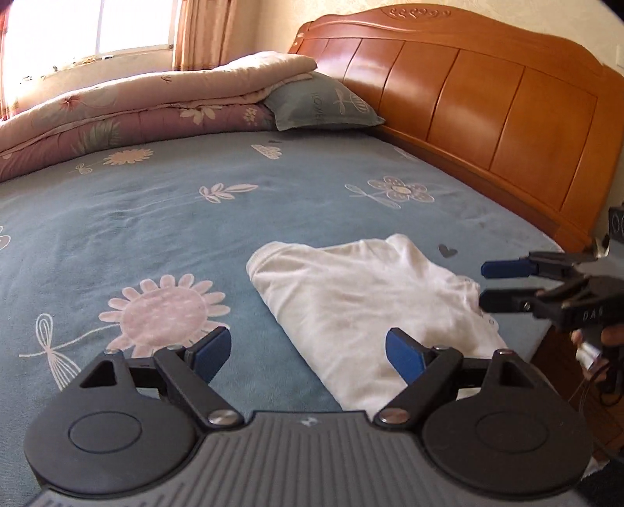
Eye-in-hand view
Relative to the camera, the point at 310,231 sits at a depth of 45.0 cm.
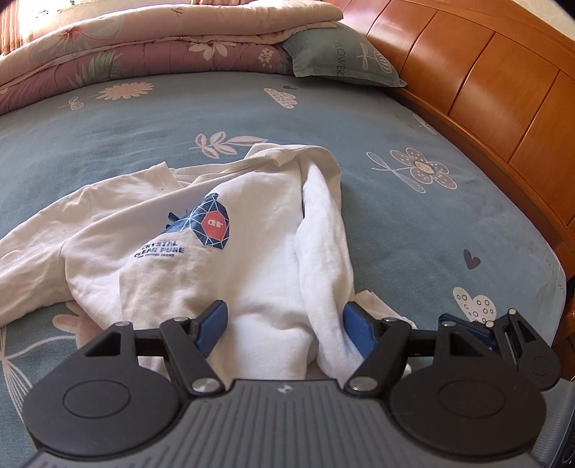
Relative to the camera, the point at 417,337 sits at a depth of 8.4 cm.
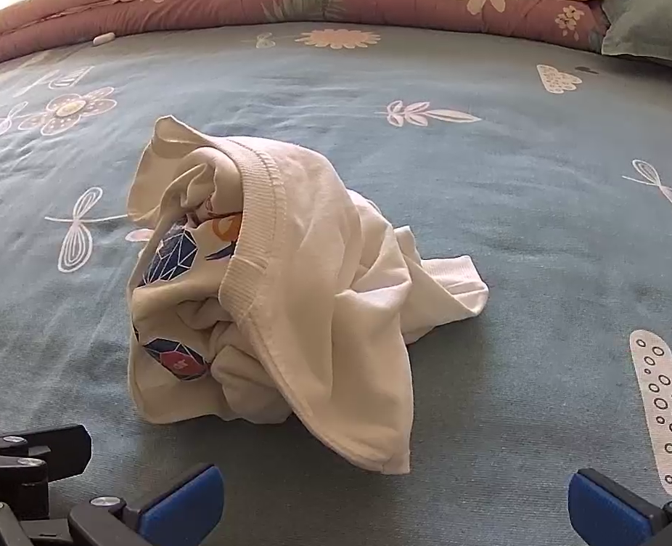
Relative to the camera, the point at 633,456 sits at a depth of 27.2 cm.
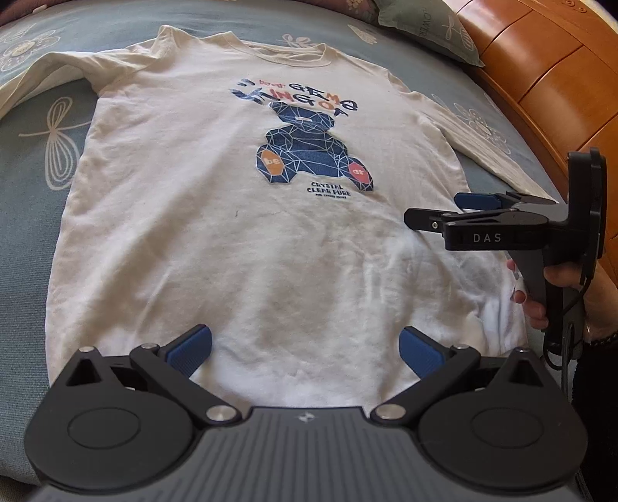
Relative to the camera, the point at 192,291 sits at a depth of 15.3 cm.
